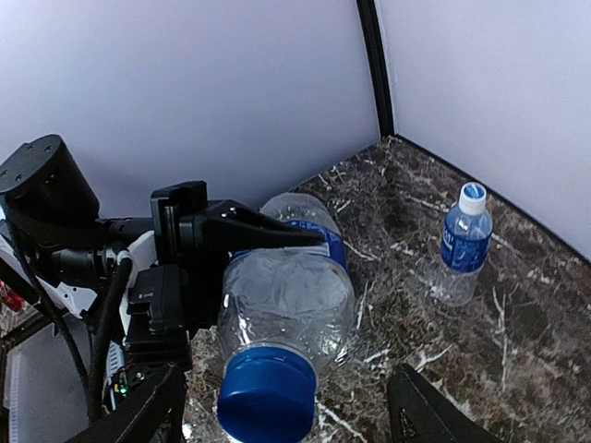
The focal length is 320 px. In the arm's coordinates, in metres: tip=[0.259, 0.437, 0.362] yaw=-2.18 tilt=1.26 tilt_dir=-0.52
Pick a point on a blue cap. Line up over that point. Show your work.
Blue cap: pixel (265, 403)
Where the gripper would land: (288, 383)
Offset right in the image ≈ -0.005 m
Offset up in the image ≈ -0.009 m
Image right, in the arm's axes = (cos(yaw), sin(yaw)) = (cos(-2.18), sin(-2.18)) = (-0.572, -0.820)
Image up, in the arm's axes = (-sin(yaw), cos(yaw)) = (0.820, -0.572)
Move = offset right * image right + offset up * image up = -0.005 * (-0.572, -0.820) + (-0.009) * (0.820, -0.572) = (-0.005, 0.009) m
Goal = tip + move = (0.259, 0.437) + (-0.005, 0.009) = (0.254, 0.446) m
Length of the move = sqrt((-0.005)^2 + 0.009^2) = 0.010 m
Lined up to begin with (within 0.02 m)? 0.010 < 0.02, so yes
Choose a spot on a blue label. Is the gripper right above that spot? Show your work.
Blue label: pixel (464, 256)
Where the gripper would land: (288, 383)
Offset right in the image ≈ 0.163 m
Offset up in the image ≈ 0.186 m
Image right, in the arm's axes = (cos(yaw), sin(yaw)) = (cos(-2.18), sin(-2.18)) = (-0.572, -0.820)
Image up, in the arm's axes = (-sin(yaw), cos(yaw)) = (0.820, -0.572)
Move = offset right * image right + offset up * image up = 0.163 * (-0.572, -0.820) + 0.186 * (0.820, -0.572) = (0.059, -0.240) m
Goal = tip + move = (0.259, 0.437) + (0.059, -0.240) = (0.318, 0.197) m
Length of the move = sqrt(0.059^2 + (-0.240)^2) = 0.247 m
Lined up (within 0.02 m)? 0.247 >= 0.02, so no
